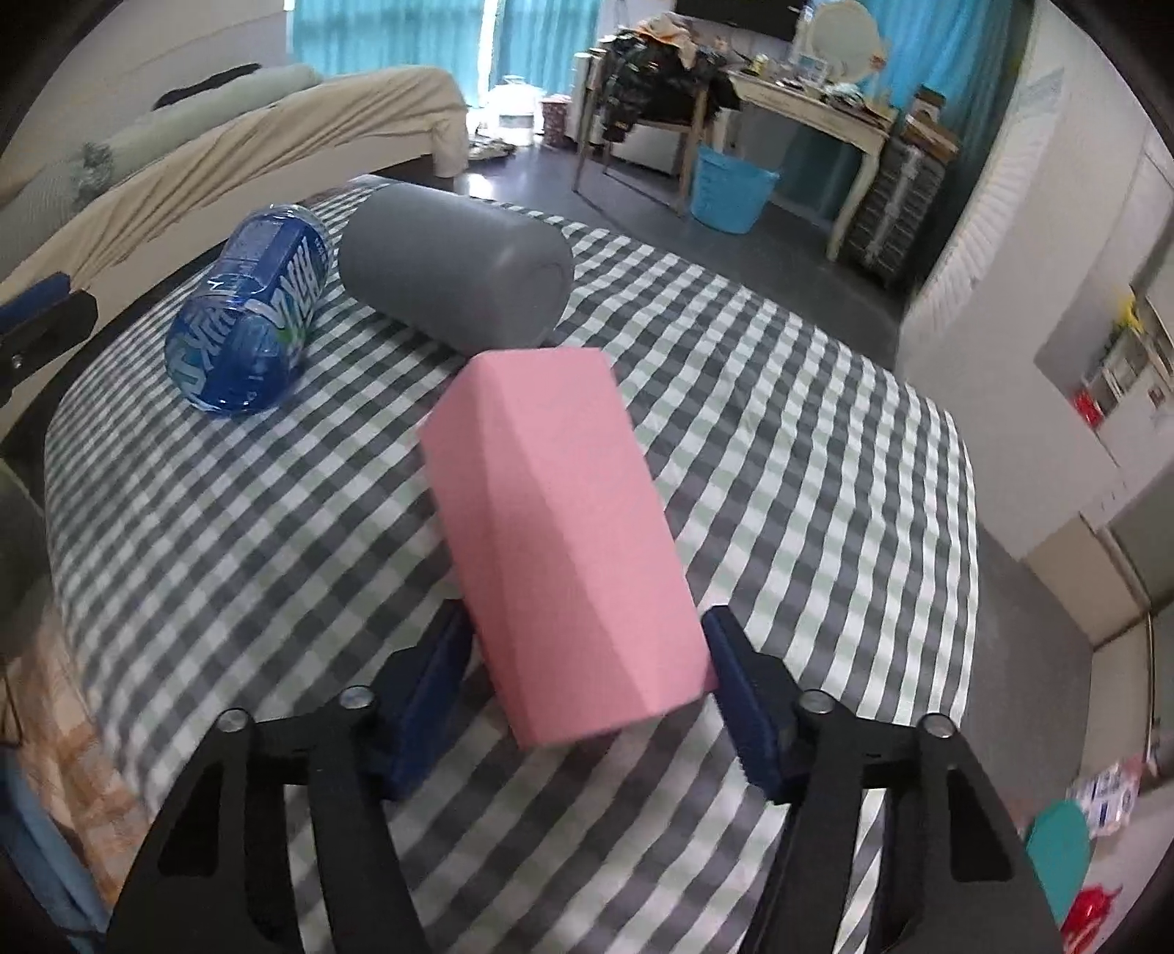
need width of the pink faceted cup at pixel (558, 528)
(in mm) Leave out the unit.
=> 57
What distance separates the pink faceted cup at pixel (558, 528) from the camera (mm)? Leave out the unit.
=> 101
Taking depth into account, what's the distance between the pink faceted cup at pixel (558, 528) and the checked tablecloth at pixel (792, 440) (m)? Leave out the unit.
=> 0.147
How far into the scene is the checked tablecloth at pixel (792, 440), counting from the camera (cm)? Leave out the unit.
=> 19.9
